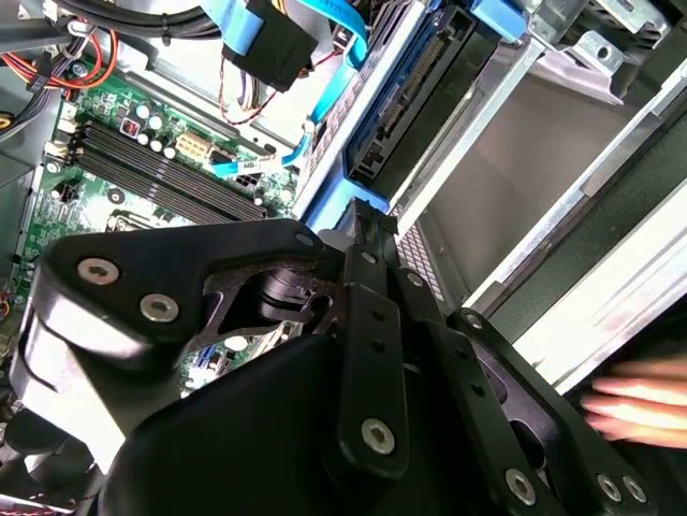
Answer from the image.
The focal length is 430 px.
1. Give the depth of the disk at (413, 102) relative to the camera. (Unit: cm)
Looks like 14.8 cm.
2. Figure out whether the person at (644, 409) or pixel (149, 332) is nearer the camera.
Looks like pixel (149, 332).
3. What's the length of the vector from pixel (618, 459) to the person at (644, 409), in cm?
roughly 36.1 cm
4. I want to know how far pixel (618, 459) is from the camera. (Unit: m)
It's about 0.090 m away.
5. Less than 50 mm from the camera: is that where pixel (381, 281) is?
No.
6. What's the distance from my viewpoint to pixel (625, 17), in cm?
I'd say 12.2 cm.
